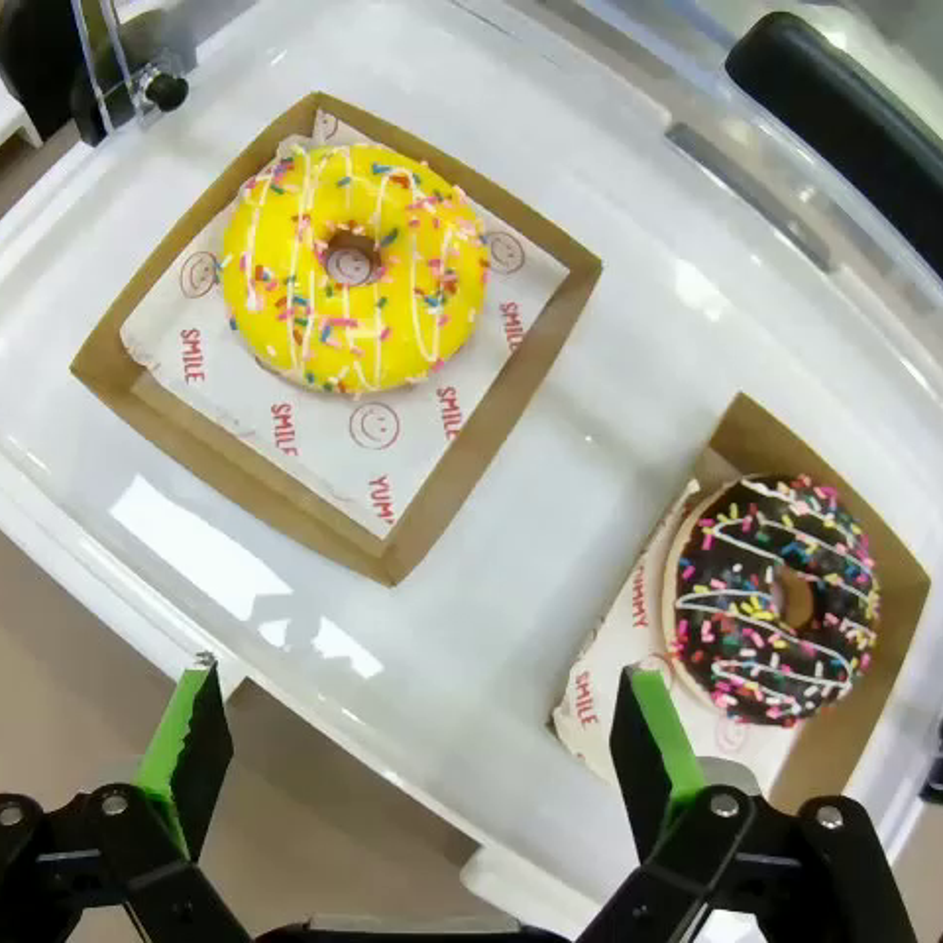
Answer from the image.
(1) the yellow-iced sprinkled donut near (356,260), width
Solution: approximately 9 cm
